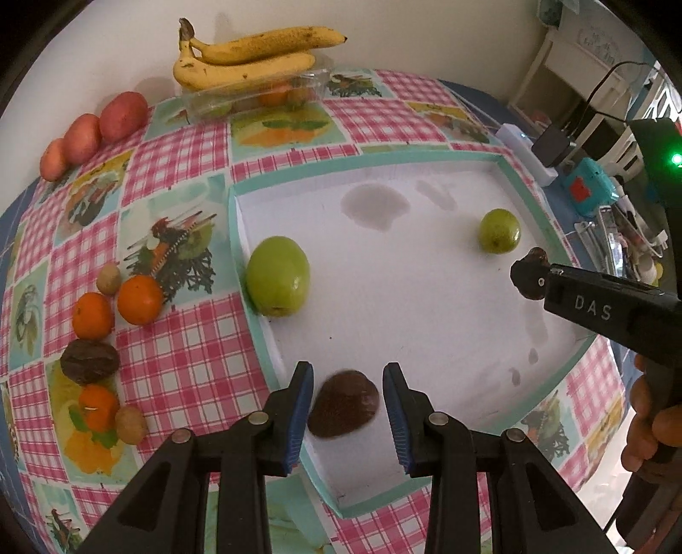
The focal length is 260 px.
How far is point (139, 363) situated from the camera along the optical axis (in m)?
0.144

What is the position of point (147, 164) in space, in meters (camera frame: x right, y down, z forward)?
(-0.219, -0.150, 0.198)

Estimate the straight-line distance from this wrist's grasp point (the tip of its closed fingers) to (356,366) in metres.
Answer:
0.037

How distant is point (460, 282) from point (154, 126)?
0.423 metres

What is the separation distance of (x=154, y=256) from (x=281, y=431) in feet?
0.613

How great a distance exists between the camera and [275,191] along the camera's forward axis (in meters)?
0.190

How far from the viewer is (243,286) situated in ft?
0.479

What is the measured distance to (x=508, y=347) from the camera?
18.6 cm

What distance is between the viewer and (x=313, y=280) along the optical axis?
0.593ft

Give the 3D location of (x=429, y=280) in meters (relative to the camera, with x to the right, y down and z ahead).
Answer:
(0.065, -0.015, 0.194)

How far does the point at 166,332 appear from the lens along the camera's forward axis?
15.6cm

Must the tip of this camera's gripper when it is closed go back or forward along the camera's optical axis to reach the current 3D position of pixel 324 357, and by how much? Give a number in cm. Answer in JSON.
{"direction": "forward", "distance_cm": 3.4}

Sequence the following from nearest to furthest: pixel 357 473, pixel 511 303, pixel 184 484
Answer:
pixel 184 484 < pixel 357 473 < pixel 511 303

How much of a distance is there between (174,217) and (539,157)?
46.8 centimetres

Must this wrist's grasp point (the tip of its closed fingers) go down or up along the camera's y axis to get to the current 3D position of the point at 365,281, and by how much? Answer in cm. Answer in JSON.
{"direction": "up", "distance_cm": 4.8}

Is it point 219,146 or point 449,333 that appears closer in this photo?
point 449,333

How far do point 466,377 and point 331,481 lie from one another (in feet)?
0.390

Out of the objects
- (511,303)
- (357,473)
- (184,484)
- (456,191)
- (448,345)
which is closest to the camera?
(184,484)

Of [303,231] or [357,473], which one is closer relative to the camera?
[357,473]

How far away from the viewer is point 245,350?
16.2cm

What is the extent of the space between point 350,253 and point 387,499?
0.168m

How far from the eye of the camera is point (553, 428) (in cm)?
16.5

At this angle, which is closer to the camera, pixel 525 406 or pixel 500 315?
pixel 525 406

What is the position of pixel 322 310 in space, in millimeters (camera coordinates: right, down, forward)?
(-15, 7, 175)

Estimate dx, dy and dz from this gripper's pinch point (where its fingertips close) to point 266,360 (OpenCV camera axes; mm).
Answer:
(-44, -1, 8)

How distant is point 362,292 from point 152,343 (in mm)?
160

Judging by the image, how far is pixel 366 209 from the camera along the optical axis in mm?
208
